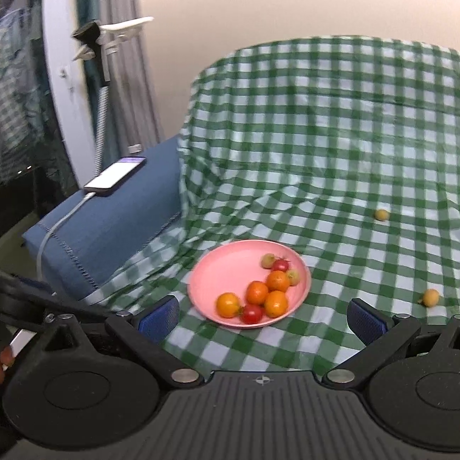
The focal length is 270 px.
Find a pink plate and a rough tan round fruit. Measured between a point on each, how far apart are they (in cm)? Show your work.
Pink plate: at (228, 269), depth ≈ 47.6 cm
Rough tan round fruit: at (381, 214), depth ≈ 55.3 cm
Gap in the image plane ≈ 34.6 cm
Depth gap = 55.3 - 47.6 = 7.7 cm
Straight-line distance = √(gap in the image plane² + depth gap²) = √(34.6² + 7.7²) = 35.4 cm
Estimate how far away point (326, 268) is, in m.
0.466
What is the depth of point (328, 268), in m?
0.468
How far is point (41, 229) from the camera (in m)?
0.349
